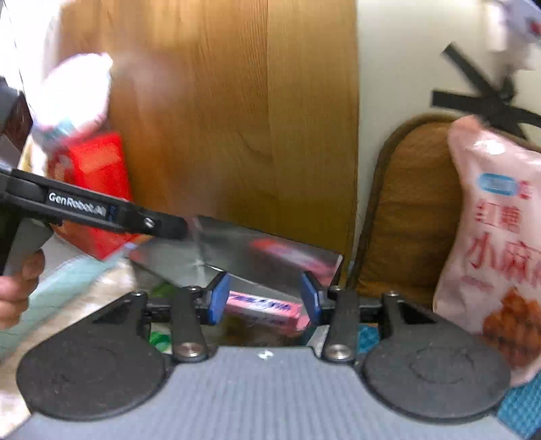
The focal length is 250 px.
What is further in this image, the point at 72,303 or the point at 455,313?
the point at 72,303

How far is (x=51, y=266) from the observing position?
12.82 inches

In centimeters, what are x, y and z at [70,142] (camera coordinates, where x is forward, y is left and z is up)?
(26.9, 27.8, 10.7)

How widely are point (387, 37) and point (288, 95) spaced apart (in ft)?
0.369

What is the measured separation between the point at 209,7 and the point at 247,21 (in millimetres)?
56

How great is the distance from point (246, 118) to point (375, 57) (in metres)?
0.146

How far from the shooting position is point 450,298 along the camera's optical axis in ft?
0.563

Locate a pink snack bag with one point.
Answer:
[497, 237]

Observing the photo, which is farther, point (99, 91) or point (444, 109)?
point (99, 91)

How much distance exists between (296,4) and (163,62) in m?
0.184

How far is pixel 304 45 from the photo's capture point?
185 mm

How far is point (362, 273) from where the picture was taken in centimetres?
28.3

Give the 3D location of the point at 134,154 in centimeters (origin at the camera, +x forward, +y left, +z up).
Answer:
(37.1, 21.6, 10.5)

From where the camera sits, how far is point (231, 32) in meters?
0.205

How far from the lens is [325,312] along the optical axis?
8.7 centimetres

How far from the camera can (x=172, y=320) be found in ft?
0.231

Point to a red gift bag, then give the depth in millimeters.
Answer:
(91, 182), 301 millimeters

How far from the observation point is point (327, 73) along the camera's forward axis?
0.625 ft

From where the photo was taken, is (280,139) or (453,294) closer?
(453,294)

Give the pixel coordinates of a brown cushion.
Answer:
(413, 210)
